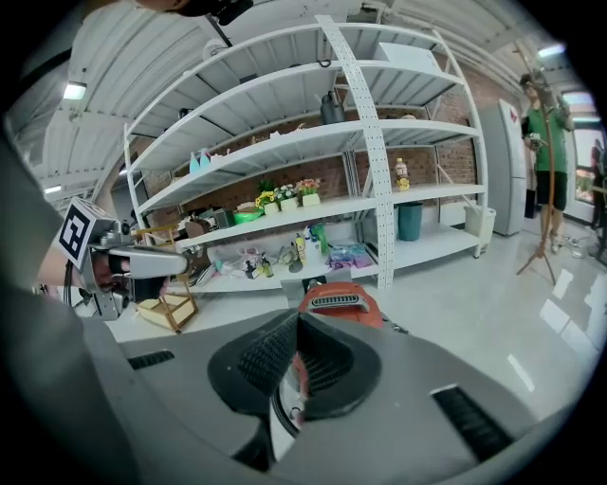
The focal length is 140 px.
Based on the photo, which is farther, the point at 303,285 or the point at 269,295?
the point at 269,295

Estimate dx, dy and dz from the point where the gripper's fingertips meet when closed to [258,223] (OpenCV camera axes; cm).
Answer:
(-24.4, -17.1, 72.5)

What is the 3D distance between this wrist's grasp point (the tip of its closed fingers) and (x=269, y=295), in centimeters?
112.3

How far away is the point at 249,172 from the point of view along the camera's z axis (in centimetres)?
128.5

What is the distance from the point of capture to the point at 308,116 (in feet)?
3.494

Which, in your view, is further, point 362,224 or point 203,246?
point 203,246

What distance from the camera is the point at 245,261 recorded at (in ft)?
3.648

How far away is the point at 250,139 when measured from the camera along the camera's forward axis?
3.994ft

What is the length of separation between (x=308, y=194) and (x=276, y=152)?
361 millimetres

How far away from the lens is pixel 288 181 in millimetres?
1343

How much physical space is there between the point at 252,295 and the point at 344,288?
101.9 centimetres

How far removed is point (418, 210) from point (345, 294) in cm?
100.8

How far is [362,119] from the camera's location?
22.62 inches

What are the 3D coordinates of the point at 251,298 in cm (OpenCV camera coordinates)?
(-41.1, 47.2, 113.4)

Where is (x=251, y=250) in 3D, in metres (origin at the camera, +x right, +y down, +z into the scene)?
(-0.503, 0.079, 1.436)

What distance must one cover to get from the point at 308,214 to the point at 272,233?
2.777 feet

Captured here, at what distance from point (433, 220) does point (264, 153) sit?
1803 millimetres

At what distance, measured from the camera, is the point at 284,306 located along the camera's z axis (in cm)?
98.7

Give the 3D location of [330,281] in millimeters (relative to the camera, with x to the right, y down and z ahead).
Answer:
(110, 144, 515)

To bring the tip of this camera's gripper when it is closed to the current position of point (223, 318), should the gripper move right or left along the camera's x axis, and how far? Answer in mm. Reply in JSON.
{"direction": "left", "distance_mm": 591}

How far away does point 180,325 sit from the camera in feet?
2.897

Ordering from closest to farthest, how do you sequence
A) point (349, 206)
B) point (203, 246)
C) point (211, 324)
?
1. point (349, 206)
2. point (211, 324)
3. point (203, 246)

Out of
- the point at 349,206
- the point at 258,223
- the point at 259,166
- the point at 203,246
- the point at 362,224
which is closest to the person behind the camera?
the point at 349,206

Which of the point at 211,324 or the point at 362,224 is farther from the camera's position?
the point at 362,224

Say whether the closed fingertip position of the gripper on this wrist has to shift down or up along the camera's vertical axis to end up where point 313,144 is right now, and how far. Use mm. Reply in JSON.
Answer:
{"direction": "up", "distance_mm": 679}

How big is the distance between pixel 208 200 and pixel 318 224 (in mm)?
1304

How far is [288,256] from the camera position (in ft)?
3.722
